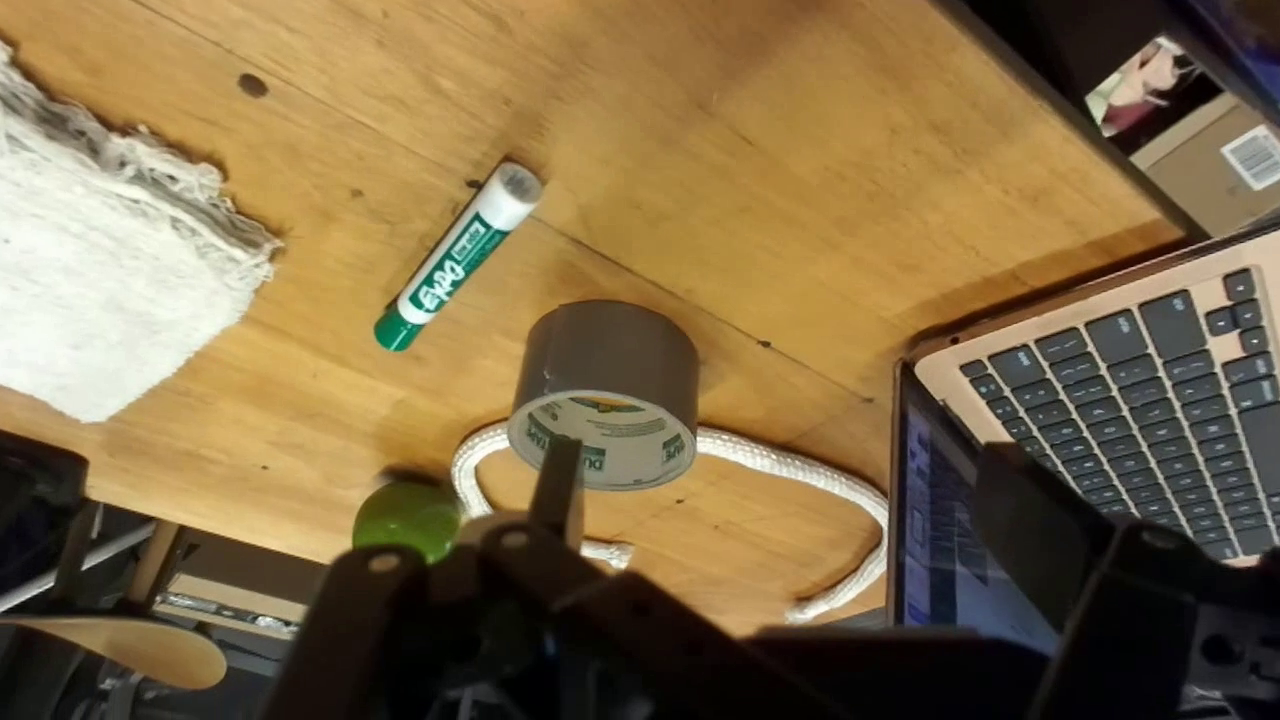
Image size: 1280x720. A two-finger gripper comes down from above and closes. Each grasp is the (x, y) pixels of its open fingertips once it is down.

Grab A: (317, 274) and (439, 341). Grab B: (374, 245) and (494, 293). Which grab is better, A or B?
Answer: B

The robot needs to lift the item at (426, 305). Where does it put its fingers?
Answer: [[406, 231], [491, 277]]

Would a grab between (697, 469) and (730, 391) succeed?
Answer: No

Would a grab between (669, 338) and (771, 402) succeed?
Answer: No

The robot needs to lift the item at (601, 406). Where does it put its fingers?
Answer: [[511, 369], [706, 396]]

